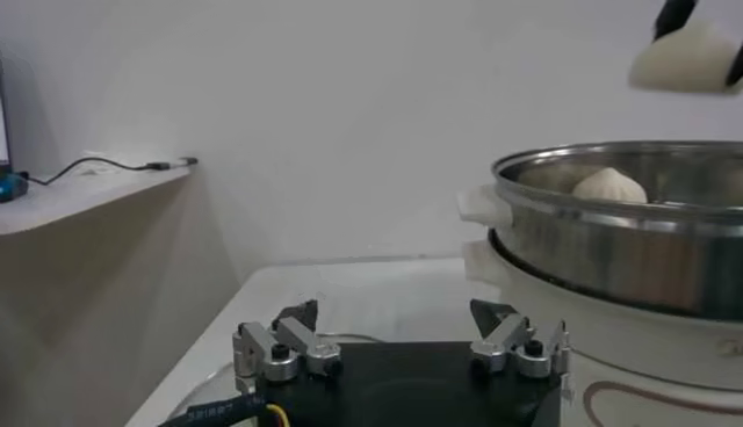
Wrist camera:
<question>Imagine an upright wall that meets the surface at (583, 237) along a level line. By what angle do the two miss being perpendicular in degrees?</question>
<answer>85</answer>
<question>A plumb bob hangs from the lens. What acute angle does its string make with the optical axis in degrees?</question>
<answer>72</answer>
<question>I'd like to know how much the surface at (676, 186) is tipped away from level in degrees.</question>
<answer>77</answer>
